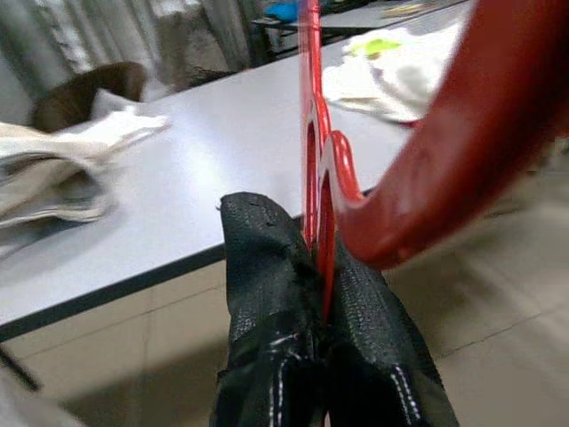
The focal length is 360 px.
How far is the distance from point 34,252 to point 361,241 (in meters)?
0.379

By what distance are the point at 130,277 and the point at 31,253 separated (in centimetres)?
14.0

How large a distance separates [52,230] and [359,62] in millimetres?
464

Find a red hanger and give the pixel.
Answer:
(313,133)

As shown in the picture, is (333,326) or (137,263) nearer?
(333,326)

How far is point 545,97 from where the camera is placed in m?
0.039

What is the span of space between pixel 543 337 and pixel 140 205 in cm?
97.3

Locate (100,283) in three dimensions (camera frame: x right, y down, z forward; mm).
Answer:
(-142, 56, 278)

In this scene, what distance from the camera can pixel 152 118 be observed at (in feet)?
2.107

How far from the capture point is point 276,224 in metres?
0.079

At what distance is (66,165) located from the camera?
1.189 feet

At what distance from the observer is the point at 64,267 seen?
31.0 centimetres

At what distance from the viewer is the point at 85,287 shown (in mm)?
278

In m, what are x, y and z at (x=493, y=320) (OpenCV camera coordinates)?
(0.547, 0.286, 0.933)

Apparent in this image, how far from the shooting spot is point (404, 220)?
52mm

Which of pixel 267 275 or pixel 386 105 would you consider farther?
pixel 386 105

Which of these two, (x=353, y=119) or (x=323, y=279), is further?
(x=353, y=119)

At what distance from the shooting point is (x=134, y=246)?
1.019 feet
